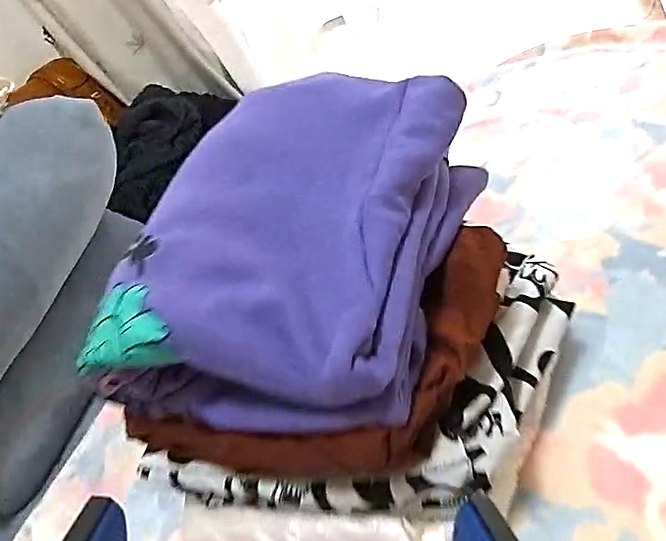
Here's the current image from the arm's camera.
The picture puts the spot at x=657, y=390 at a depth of 38 cm.
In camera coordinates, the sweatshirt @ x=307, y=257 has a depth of 32 cm.
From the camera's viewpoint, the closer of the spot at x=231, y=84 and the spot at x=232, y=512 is the spot at x=232, y=512.
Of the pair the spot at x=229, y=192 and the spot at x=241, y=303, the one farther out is the spot at x=229, y=192.
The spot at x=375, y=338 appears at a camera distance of 28 cm.
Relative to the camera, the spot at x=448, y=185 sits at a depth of 38 cm.
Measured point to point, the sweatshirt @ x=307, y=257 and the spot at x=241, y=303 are 5 cm apart.
